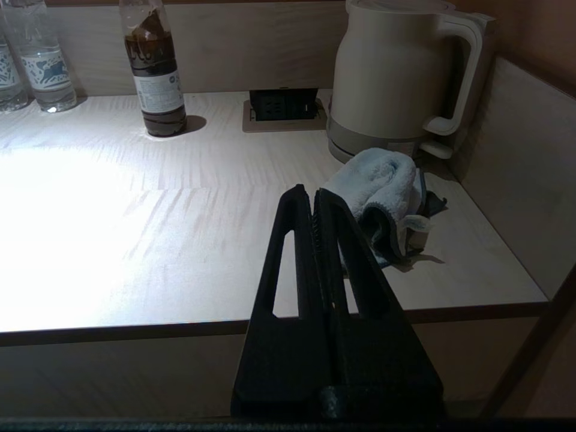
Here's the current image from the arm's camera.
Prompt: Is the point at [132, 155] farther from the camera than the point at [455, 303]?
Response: yes

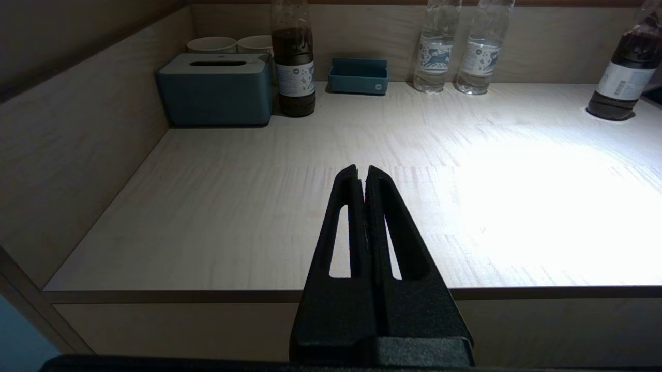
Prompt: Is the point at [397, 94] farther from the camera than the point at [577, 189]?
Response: yes

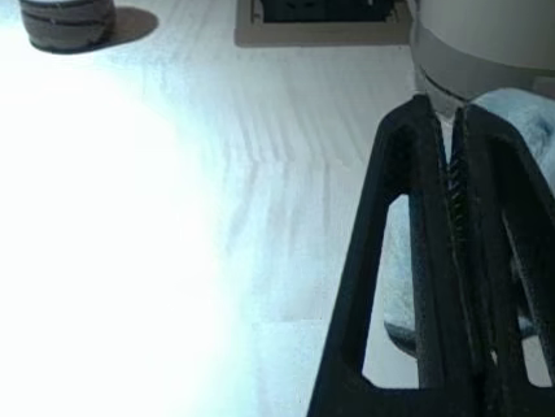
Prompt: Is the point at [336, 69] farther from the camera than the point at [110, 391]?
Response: yes

